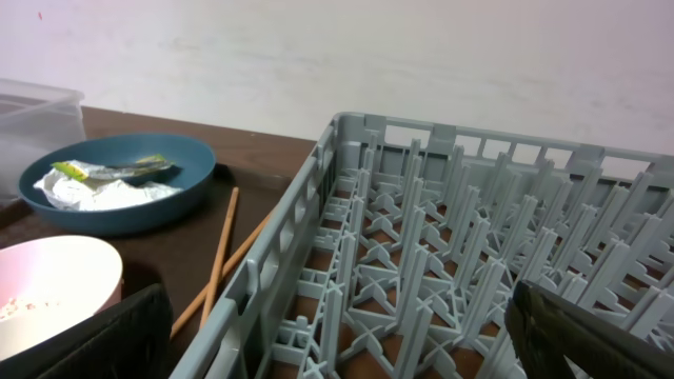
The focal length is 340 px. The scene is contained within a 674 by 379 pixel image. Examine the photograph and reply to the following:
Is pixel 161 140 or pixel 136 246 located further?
pixel 161 140

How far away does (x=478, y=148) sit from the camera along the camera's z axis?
18.32 inches

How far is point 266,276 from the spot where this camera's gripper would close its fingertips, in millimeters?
154

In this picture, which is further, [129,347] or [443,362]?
[443,362]

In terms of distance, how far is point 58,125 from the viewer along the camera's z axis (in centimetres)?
42.2

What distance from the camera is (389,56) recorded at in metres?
0.54

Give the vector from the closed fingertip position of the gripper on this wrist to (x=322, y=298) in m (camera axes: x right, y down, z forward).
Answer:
(-0.009, 0.060, 0.199)

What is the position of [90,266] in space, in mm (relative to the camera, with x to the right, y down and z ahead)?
(-205, 67, 285)

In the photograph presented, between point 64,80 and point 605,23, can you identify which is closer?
point 605,23

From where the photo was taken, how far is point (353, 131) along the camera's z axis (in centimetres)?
48.3

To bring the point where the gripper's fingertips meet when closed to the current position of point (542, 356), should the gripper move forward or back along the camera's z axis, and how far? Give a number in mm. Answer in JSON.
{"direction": "back", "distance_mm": 19}

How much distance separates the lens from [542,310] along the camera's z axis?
0.253 ft

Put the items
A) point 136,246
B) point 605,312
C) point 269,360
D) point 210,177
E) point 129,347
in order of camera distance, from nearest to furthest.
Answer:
point 129,347 → point 269,360 → point 605,312 → point 136,246 → point 210,177

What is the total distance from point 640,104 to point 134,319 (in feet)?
2.21

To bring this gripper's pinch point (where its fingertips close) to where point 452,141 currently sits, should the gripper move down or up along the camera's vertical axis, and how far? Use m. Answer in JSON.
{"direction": "up", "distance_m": 0.098}

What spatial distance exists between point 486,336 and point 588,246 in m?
0.21

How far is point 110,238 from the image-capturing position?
0.36m

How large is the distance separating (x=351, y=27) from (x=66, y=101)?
40.5 cm

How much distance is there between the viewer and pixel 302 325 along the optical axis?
267 mm

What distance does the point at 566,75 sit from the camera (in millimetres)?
504

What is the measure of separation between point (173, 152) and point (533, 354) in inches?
19.54

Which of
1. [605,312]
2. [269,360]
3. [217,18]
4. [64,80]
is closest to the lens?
[269,360]

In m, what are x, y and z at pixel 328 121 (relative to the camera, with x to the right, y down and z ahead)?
(-0.010, -0.119, 0.614)

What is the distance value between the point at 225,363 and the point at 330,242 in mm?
191

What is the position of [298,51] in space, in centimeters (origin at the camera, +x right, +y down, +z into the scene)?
(-5.9, -22.8, 56.8)

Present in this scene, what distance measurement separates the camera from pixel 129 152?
471mm

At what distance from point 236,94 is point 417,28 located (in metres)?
0.33
